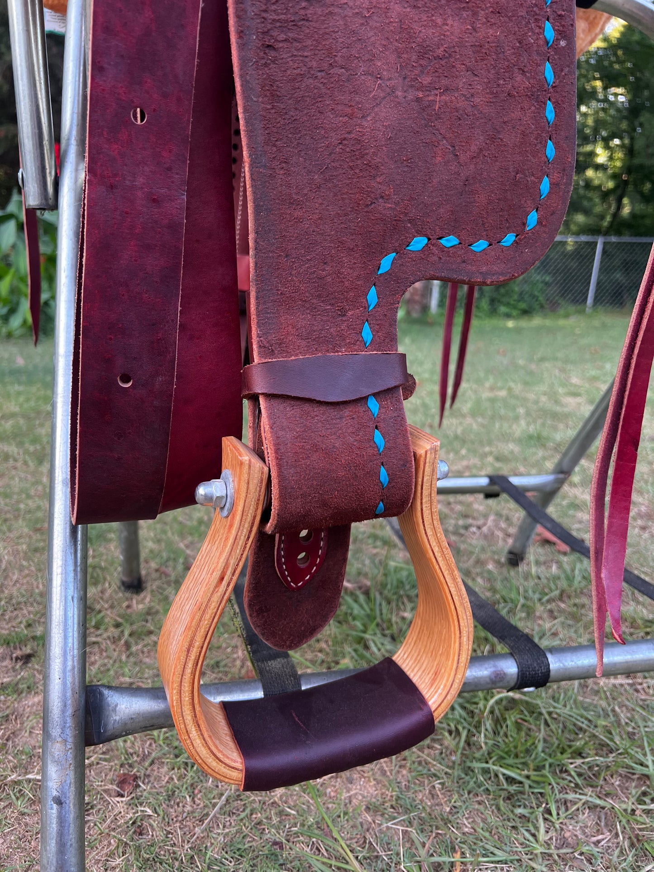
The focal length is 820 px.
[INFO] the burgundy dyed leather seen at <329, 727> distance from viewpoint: 366 millimeters
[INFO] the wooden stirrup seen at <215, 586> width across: 152 millimeters
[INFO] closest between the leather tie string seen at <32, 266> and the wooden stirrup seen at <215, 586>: The wooden stirrup
